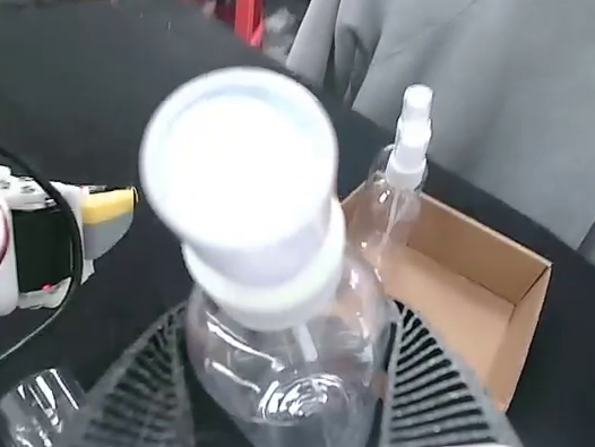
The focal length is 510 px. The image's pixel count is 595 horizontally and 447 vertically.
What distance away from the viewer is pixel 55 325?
0.32 metres

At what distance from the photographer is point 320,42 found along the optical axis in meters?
0.81

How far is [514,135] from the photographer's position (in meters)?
0.70

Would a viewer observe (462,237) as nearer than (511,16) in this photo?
Yes

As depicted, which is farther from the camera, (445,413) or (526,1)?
(526,1)

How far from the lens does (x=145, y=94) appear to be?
1.614ft

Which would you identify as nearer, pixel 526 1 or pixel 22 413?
pixel 22 413

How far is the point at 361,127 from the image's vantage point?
51.8 cm

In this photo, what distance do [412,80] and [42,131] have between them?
0.51 meters

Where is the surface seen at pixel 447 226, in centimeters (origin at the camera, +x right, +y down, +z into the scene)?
(11.8, 0.3, 40.2)

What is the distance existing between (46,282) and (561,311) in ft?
1.18

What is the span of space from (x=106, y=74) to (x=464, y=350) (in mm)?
408

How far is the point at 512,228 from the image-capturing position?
1.485 ft

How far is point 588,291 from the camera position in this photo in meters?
0.41

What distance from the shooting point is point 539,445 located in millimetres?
316

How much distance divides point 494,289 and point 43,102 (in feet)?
1.35

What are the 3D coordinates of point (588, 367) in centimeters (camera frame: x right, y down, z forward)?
(20.8, 10.2, 36.4)
